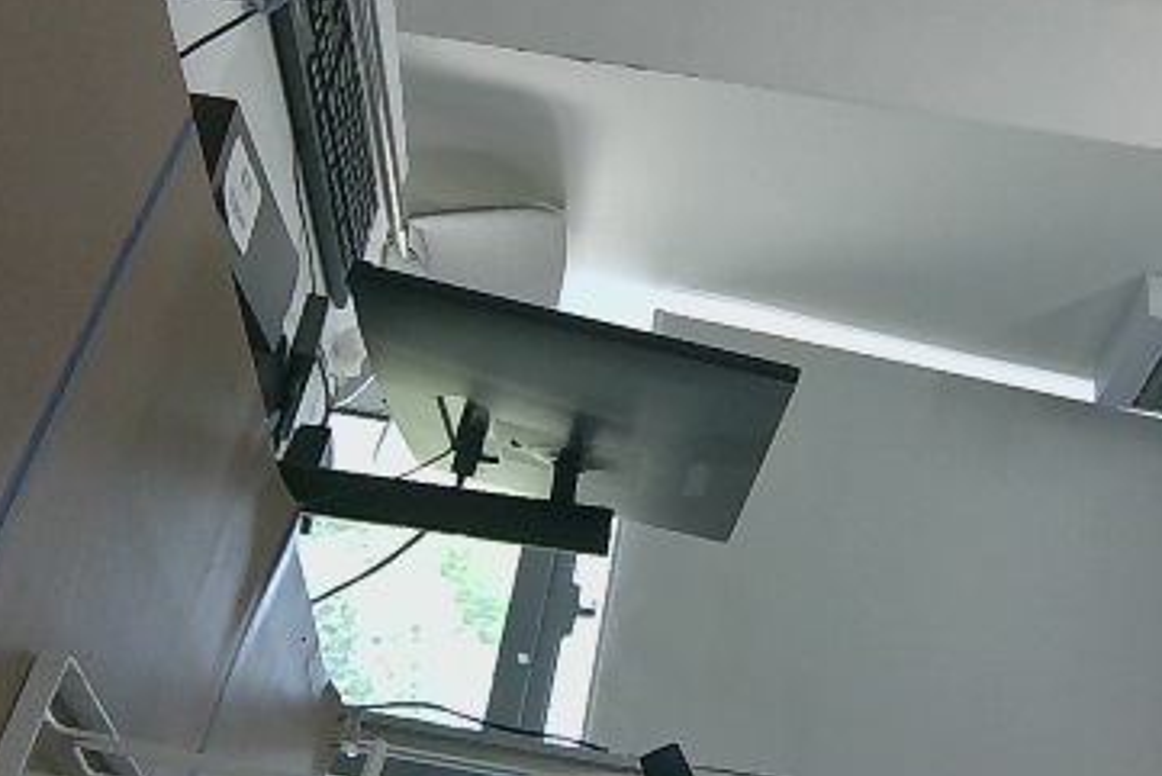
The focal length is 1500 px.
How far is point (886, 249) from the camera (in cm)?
263.8
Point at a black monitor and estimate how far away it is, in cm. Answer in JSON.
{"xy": [577, 413], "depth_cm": 115.4}
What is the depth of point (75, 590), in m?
0.71
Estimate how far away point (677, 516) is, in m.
1.37
